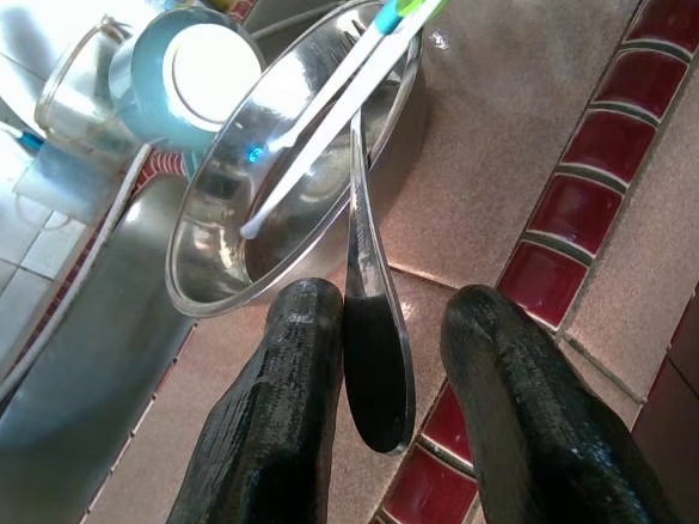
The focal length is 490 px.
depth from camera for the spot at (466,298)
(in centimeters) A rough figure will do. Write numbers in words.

Nine centimetres.

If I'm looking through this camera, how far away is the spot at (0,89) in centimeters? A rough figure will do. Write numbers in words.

Forty-nine centimetres.

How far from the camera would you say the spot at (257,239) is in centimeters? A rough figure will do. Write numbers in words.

Twenty centimetres.

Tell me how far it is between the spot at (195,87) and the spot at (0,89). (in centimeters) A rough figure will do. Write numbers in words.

Thirty-seven centimetres.

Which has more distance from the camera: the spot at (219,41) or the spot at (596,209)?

The spot at (219,41).

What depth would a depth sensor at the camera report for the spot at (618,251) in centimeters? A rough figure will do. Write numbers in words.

Twelve centimetres.

